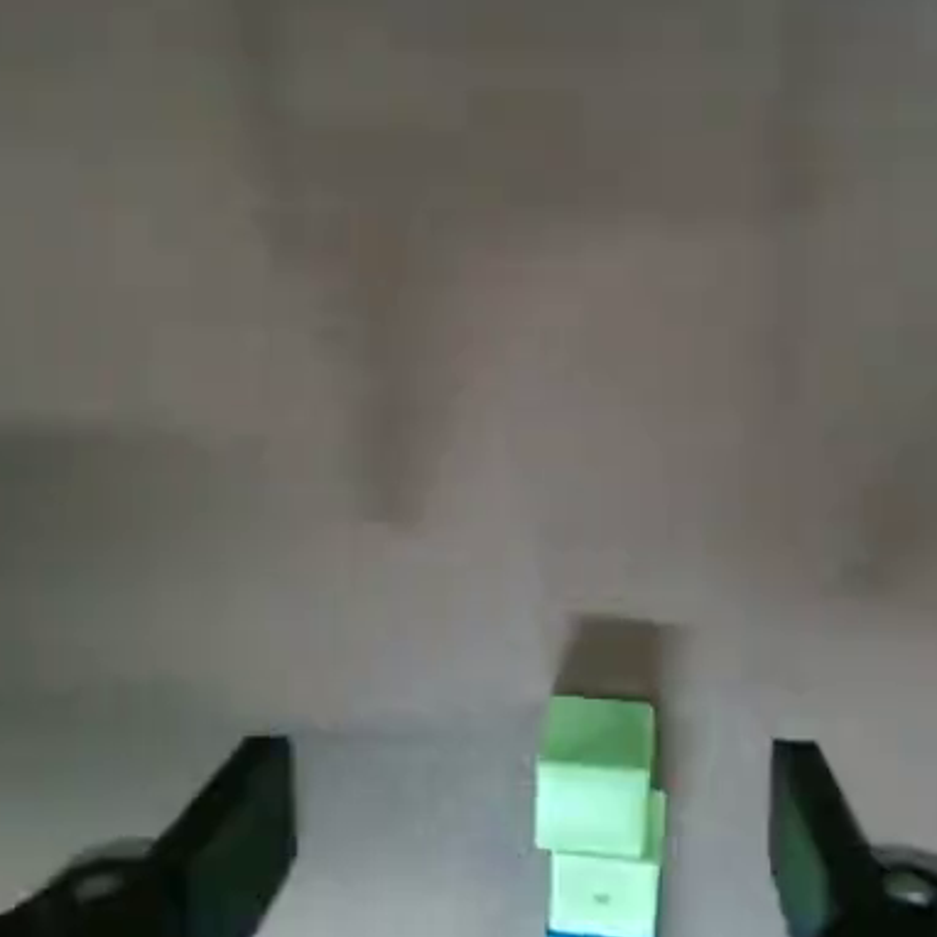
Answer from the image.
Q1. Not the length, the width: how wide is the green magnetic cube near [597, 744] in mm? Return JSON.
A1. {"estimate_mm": 19}

